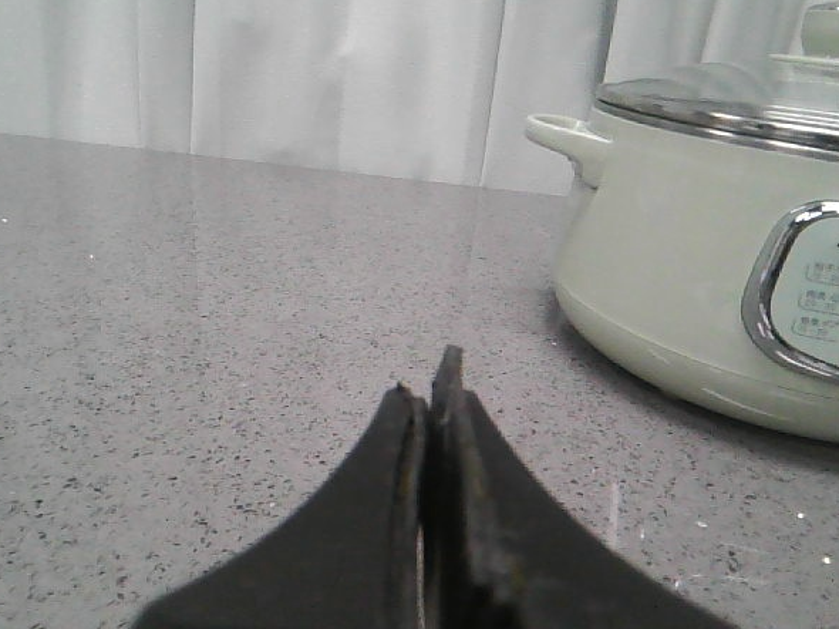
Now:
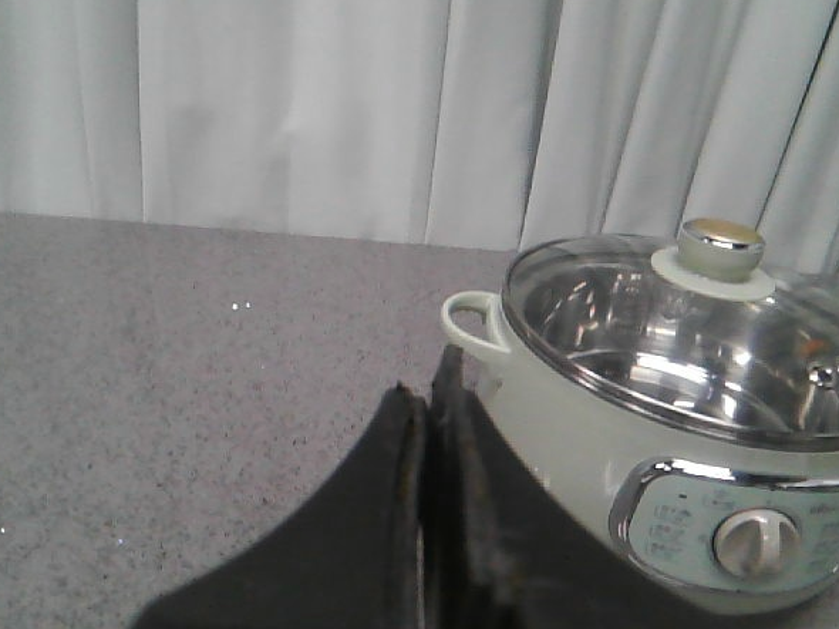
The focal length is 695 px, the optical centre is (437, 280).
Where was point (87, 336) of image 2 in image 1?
[128, 216]
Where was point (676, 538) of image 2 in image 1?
[832, 307]
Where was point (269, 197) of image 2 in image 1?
[320, 129]
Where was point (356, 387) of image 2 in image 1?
[416, 268]
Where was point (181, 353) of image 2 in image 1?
[227, 233]
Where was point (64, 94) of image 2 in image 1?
[120, 10]
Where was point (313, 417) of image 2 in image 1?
[371, 283]
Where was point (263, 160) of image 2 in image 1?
[316, 87]
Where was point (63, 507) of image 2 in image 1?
[93, 323]
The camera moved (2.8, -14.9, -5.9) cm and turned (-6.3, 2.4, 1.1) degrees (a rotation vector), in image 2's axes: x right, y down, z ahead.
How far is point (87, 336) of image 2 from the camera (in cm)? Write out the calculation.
In image 1: (128, 216)
Lens distortion: small
With the camera's turn undone = (128, 216) rotated by (6.3, -2.4, -1.1) degrees = (85, 142)
Disparity in y = 142 - 336 = -194 px
Pixels from centre = 142 - 280 = -138 px
Depth = (focal length * move down - pixels from centre * move ahead) / disparity = (695 * (-14.9) - (-138) * (-5.9)) / (-194) = (-10355.5 - 814.2) / (-194) = -11169.7 / (-194) = 57.6 cm
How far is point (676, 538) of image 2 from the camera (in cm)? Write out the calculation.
In image 1: (832, 307)
Lens distortion: small
With the camera's turn undone = (832, 307) rotated by (6.3, -2.4, -1.1) degrees = (795, 224)
Disparity in y = 224 - 538 = -314 px
Pixels from centre = 224 - 280 = -56 px
Depth = (focal length * move down - pixels from centre * move ahead) / disparity = (695 * (-14.9) - (-56) * (-5.9)) / (-314) = (-10355.5 - 330.4) / (-314) = -10685.9 / (-314) = 34.0 cm
